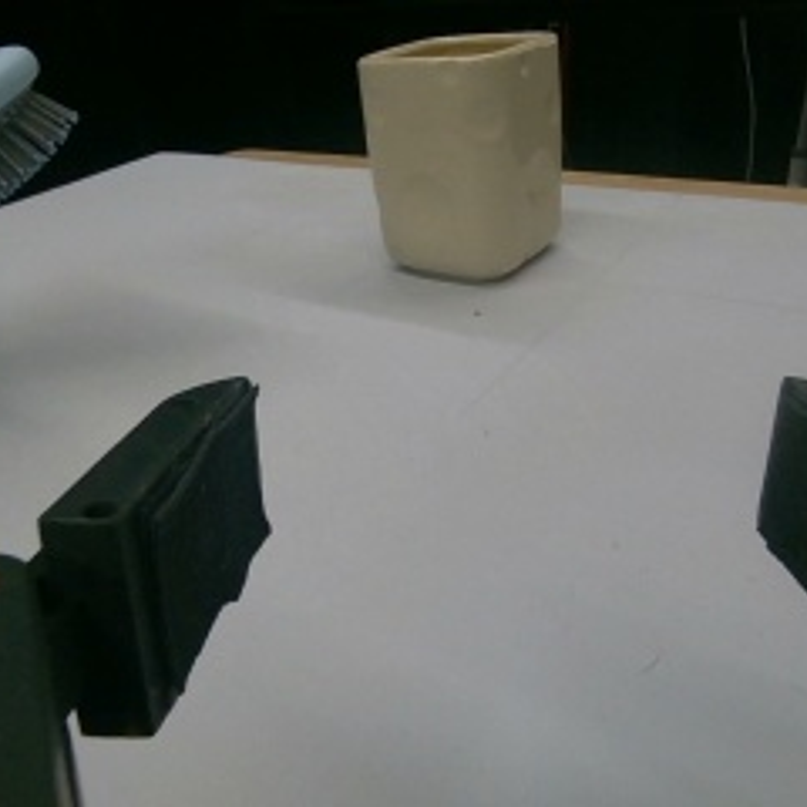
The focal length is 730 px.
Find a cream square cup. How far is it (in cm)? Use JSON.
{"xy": [462, 92], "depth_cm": 32.0}
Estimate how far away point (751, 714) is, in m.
0.163
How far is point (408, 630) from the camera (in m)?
0.191
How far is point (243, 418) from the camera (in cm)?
9.6
